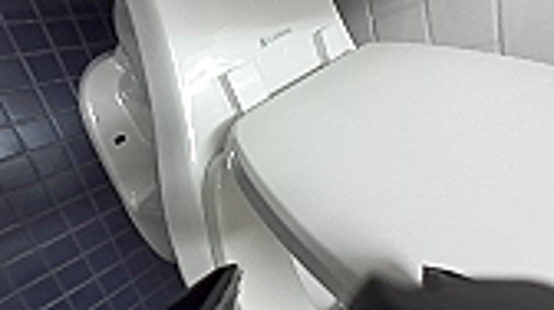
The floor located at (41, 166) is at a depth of fifty-two centimetres.
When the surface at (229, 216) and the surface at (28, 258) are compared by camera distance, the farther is the surface at (28, 258).
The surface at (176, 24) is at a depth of twenty-four centimetres.
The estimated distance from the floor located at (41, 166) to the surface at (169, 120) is forty-two centimetres.
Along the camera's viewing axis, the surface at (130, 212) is sixty-one centimetres out.
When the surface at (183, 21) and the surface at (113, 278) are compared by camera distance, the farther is the surface at (113, 278).
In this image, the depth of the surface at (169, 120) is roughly twenty-five centimetres.
